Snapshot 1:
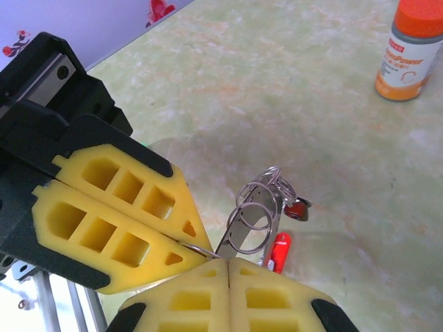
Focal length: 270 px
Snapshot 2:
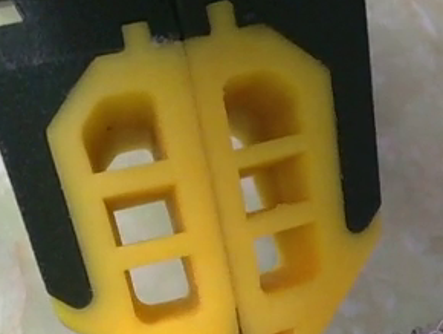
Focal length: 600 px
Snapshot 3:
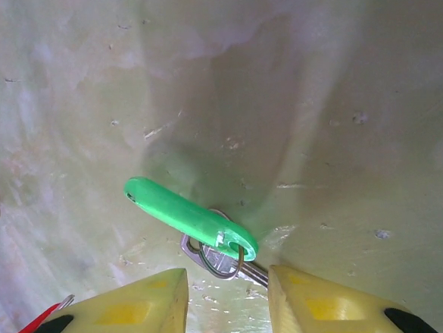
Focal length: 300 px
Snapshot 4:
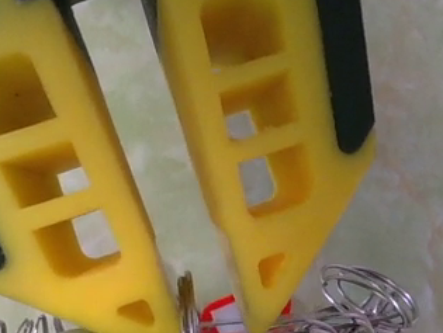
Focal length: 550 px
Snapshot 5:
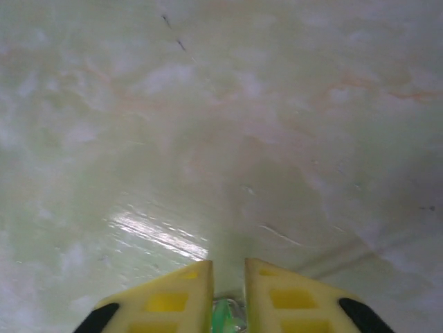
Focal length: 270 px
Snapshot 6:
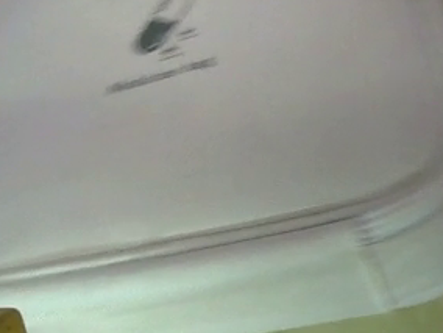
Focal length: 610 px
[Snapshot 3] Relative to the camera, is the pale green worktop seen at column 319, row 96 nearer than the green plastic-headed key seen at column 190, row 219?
Yes
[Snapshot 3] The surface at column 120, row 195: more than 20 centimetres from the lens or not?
No
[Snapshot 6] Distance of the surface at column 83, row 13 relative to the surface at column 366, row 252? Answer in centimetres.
In the real scene, the surface at column 366, row 252 and the surface at column 83, row 13 are separated by 19.4 centimetres, point to point.
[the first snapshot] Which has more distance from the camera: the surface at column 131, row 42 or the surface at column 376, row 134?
Depth comparison of the surface at column 376, row 134 and the surface at column 131, row 42: the farther is the surface at column 131, row 42.
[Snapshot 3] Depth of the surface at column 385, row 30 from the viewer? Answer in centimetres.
Along the camera's viewing axis, the surface at column 385, row 30 is 5.8 centimetres out.
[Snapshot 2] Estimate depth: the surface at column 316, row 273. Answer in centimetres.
Relative to the camera, the surface at column 316, row 273 sits at a depth of 9.1 centimetres.
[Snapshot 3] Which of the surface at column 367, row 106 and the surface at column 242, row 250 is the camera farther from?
As for the surface at column 367, row 106 and the surface at column 242, row 250, the farther away is the surface at column 242, row 250.
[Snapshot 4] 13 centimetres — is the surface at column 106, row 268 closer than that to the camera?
Yes
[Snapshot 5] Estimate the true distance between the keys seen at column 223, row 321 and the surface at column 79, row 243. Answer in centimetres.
A straight line from the keys seen at column 223, row 321 to the surface at column 79, row 243 would be 7.4 centimetres long.
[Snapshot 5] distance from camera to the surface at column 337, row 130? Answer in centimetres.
Along the camera's viewing axis, the surface at column 337, row 130 is 9.7 centimetres out.
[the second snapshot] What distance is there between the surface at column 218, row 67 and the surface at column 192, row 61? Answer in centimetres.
The distance separating the surface at column 218, row 67 and the surface at column 192, row 61 is roughly 0.4 centimetres.
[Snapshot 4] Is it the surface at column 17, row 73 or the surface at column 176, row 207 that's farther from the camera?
Of the surface at column 17, row 73 and the surface at column 176, row 207, the camera is farther from the surface at column 176, row 207.
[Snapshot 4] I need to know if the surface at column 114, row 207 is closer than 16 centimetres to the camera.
Yes
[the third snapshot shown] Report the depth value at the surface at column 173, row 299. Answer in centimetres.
The camera sees the surface at column 173, row 299 at a depth of 7.3 centimetres.
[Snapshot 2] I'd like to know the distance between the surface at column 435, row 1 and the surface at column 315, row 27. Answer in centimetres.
The distance of the surface at column 435, row 1 from the surface at column 315, row 27 is about 34.8 centimetres.
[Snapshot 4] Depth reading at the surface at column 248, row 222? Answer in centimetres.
The depth at the surface at column 248, row 222 is 8.3 centimetres.
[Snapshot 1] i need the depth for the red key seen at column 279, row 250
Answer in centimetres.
As far as I can tell, the red key seen at column 279, row 250 is 26.4 centimetres from the camera.
